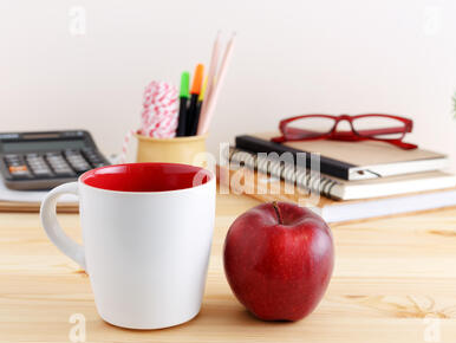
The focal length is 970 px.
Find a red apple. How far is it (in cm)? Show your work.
Pixel: (279, 260)
Edge pixels: (275, 202), (282, 319)
Apparent size = sqrt((282 - 275)^2 + (319 - 202)^2) = 117 px
True size: about 7.7 cm
Depth = focal length * true size / apparent size = 970 * 7.7 / 117 = 63.8 cm
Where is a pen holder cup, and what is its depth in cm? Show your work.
Pixel: (171, 149)
Edge pixels: (137, 149), (206, 150)
Apparent size = sqrt((206 - 137)^2 + (150 - 149)^2) = 69 px
True size: about 6.4 cm
Depth = focal length * true size / apparent size = 970 * 6.4 / 69 = 90.0 cm
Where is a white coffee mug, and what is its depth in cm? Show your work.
Pixel: (141, 239)
Edge pixels: (117, 166), (169, 325)
Apparent size = sqrt((169 - 117)^2 + (325 - 166)^2) = 167 px
True size: about 11.0 cm
Depth = focal length * true size / apparent size = 970 * 11.0 / 167 = 63.9 cm
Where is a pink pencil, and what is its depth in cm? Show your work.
Pixel: (217, 86)
Edge pixels: (200, 134), (234, 33)
Apparent size = sqrt((234 - 200)^2 + (134 - 33)^2) = 107 px
True size: about 10.1 cm
Depth = focal length * true size / apparent size = 970 * 10.1 / 107 = 91.6 cm
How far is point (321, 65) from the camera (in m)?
1.09
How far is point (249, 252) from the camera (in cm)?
64.2
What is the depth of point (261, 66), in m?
1.09
